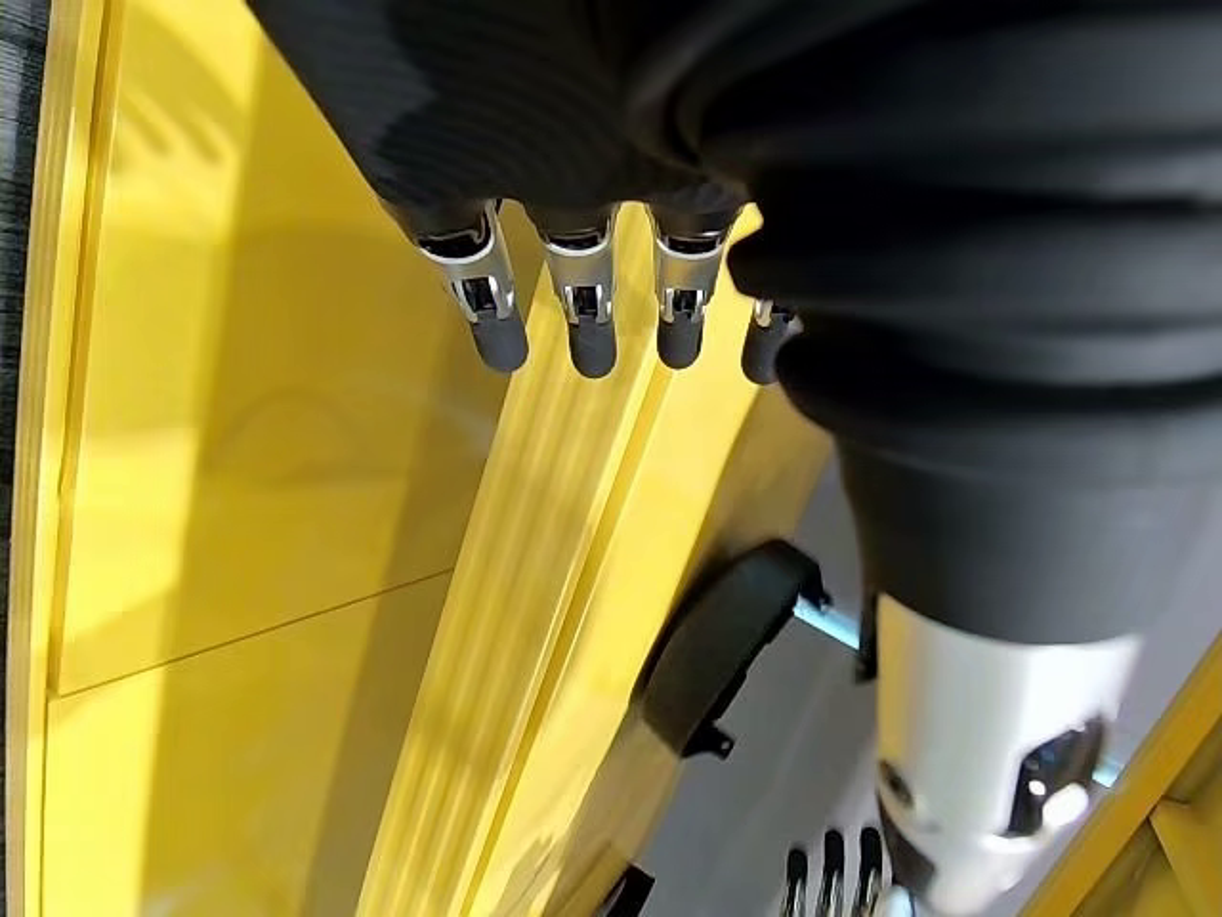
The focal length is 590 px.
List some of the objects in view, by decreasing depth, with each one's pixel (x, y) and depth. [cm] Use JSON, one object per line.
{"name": "black curved plastic part", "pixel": [503, 346], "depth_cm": 14.6}
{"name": "black curved plastic part", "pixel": [762, 344], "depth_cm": 14.1}

